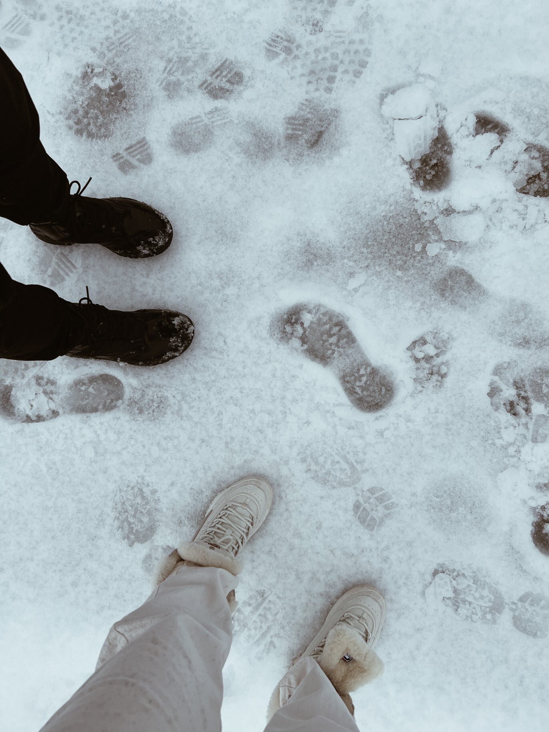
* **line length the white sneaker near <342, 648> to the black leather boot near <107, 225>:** 870 millimetres.
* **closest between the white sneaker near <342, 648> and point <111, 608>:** The white sneaker near <342, 648>.
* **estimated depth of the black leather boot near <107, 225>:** 948 millimetres.
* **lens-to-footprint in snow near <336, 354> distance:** 998 millimetres.
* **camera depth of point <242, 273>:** 1010 millimetres.
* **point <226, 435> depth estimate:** 1010 millimetres.
